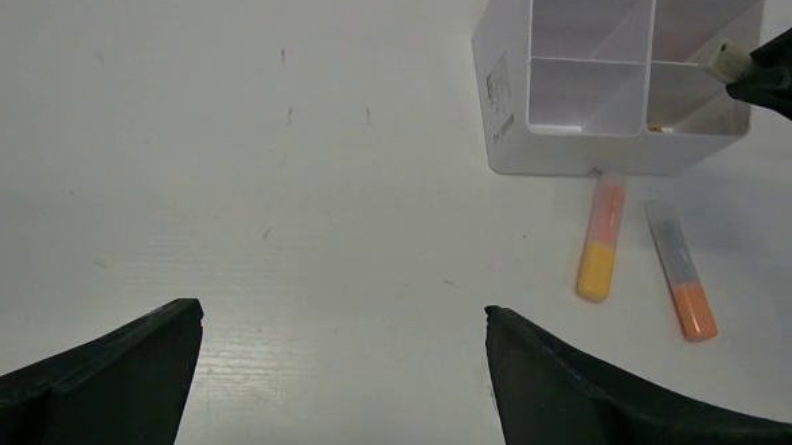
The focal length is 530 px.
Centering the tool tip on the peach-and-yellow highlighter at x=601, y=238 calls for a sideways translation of 20 cm right.
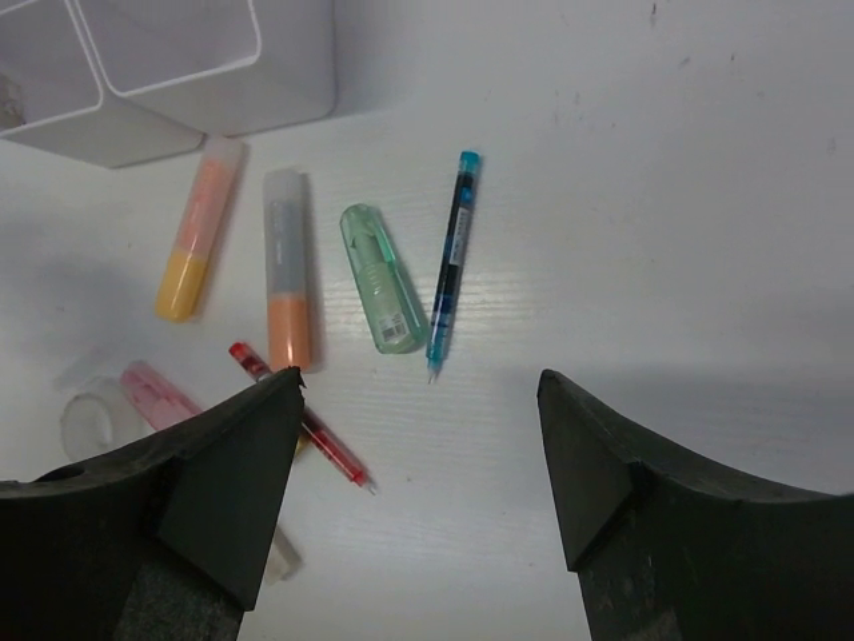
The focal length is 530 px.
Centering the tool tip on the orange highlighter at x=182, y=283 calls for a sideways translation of 15 cm left.
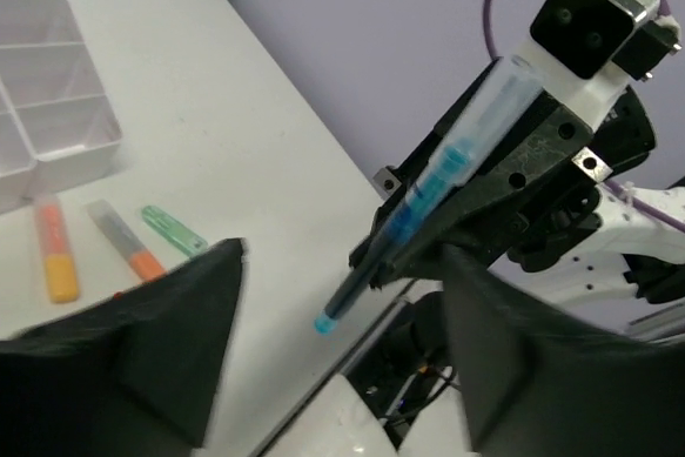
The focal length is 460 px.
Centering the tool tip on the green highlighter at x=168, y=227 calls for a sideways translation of 22 cm left.
